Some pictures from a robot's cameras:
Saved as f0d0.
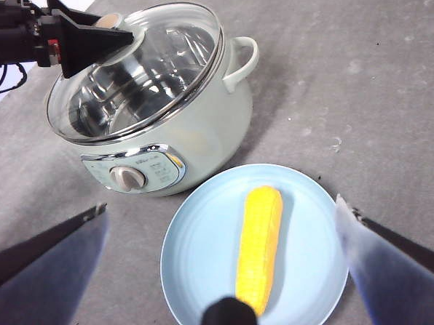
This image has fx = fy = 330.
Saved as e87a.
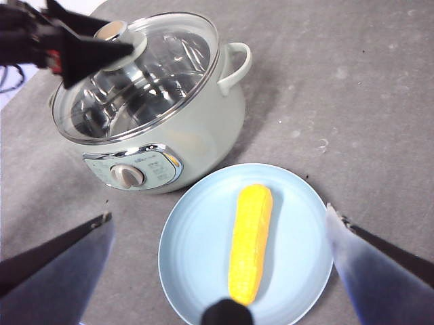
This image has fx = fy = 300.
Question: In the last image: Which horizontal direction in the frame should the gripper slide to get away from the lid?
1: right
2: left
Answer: 1

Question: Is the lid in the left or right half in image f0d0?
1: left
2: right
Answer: 1

